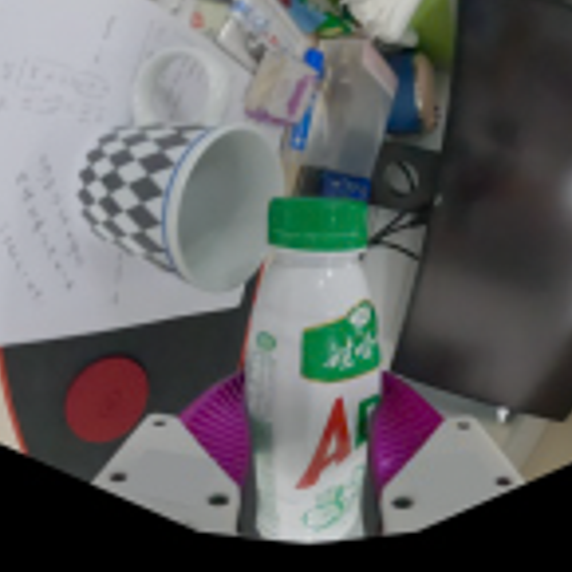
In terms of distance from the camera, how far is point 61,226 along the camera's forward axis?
6.65 inches

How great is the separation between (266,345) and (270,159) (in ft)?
0.32

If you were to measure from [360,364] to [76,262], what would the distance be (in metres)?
0.18

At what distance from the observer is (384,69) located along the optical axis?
34.8 cm

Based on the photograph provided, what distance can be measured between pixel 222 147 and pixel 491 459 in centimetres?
16.8

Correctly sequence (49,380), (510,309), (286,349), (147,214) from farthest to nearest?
(510,309)
(49,380)
(147,214)
(286,349)

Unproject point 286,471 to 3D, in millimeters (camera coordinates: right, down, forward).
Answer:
(-1, 68, 112)

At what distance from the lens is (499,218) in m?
0.37

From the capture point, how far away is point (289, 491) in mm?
114

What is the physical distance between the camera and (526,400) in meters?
0.42

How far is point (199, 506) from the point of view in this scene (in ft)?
0.22

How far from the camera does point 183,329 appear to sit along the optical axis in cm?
30.5

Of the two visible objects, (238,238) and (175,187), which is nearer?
(175,187)

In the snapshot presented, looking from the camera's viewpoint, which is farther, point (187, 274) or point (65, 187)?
point (65, 187)

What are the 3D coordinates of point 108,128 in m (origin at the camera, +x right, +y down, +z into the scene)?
(-0.109, -0.089, 0.170)

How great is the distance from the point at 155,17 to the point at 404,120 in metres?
0.39

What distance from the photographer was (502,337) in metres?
0.41

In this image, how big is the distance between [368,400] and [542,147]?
393mm

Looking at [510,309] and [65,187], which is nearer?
[65,187]

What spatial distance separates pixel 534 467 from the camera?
19.08 inches

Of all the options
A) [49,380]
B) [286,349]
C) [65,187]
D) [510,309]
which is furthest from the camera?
[510,309]

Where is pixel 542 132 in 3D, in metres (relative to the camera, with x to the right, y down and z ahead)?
(0.309, -0.172, 0.296)

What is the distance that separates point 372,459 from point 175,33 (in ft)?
0.82
